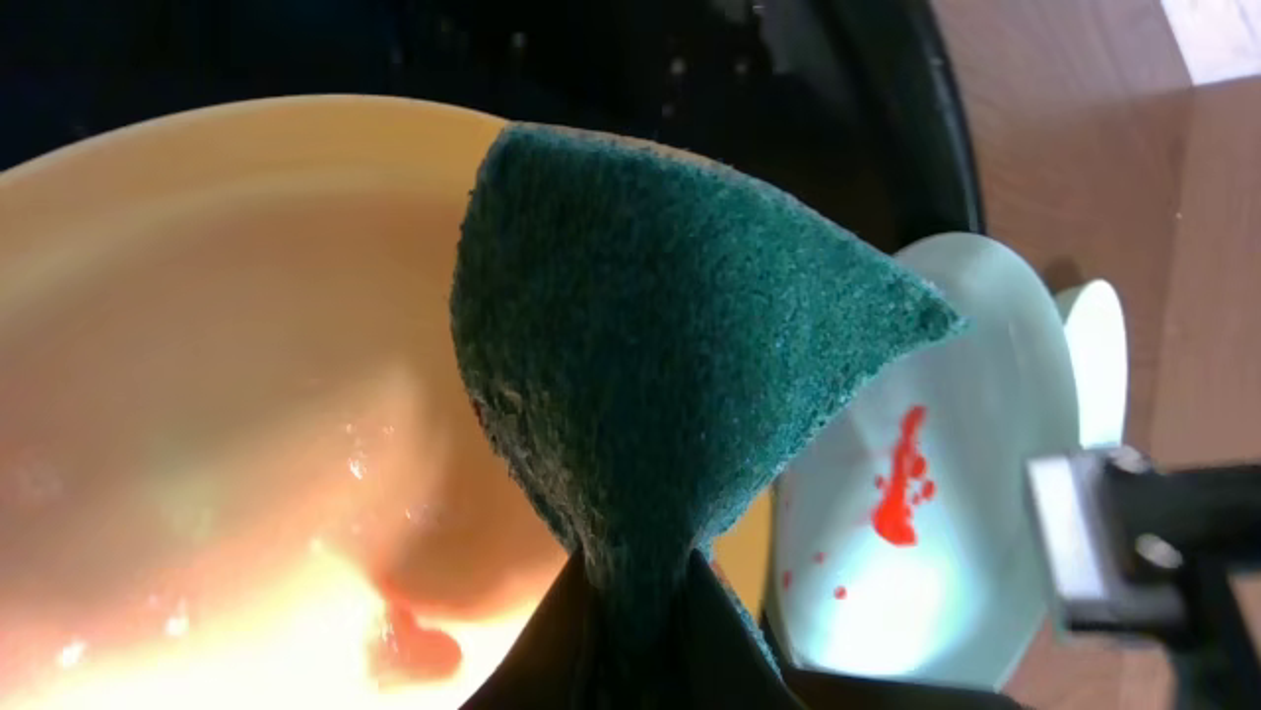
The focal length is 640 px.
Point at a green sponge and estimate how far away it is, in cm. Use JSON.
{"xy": [651, 355], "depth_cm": 7.6}
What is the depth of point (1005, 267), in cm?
24.4
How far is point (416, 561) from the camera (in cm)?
13.1
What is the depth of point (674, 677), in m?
0.075
